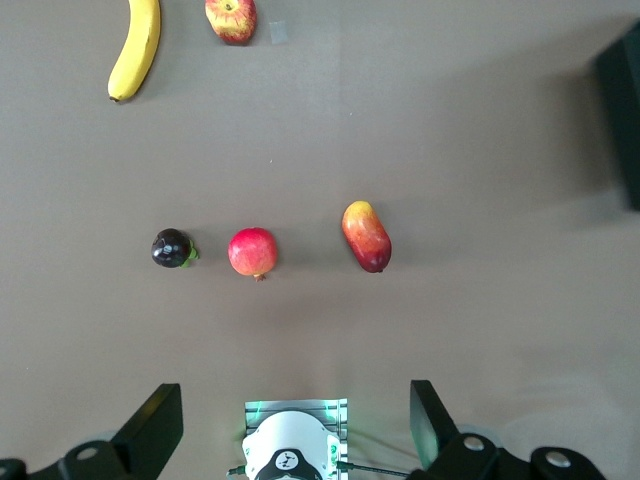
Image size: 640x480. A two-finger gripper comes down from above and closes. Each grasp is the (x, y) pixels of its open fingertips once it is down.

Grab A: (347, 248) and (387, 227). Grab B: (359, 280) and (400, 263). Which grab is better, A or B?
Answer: A

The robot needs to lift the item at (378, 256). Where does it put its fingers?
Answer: [[345, 248], [389, 225]]

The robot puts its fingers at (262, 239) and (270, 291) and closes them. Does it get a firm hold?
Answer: No

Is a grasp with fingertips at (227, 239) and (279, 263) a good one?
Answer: Yes

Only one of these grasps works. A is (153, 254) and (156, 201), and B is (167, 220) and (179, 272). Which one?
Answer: B

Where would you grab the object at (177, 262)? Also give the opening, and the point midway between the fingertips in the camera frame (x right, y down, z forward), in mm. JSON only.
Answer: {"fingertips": [[156, 226], [191, 265]], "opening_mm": 82, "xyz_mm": [-240, 3, 625]}

